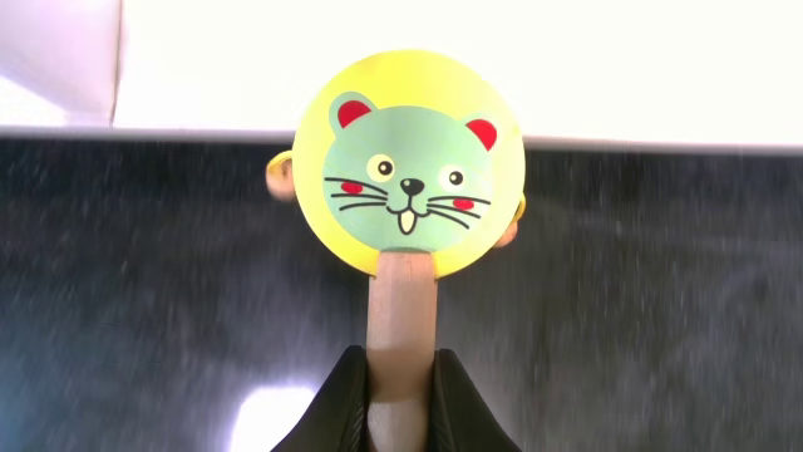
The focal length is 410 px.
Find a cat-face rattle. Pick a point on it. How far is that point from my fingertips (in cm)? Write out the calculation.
Where the fingertips would meet: at (400, 356), depth ≈ 9.9 cm
Cat-face rattle: at (403, 175), depth ≈ 8.7 cm
Ahead = object depth - fingertip depth = 8.7 - 9.9 = -1.2 cm
Right of the fingertips ≈ 0.1 cm
Down from the fingertips ≈ -4.2 cm
Straight-line distance = sqrt(ahead^2 + right^2 + down^2) = sqrt((-1.2)^2 + 0.1^2 + (-4.2)^2) = 4.4 cm
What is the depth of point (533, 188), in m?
0.238
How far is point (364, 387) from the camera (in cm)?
8.1
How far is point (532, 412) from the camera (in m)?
0.225
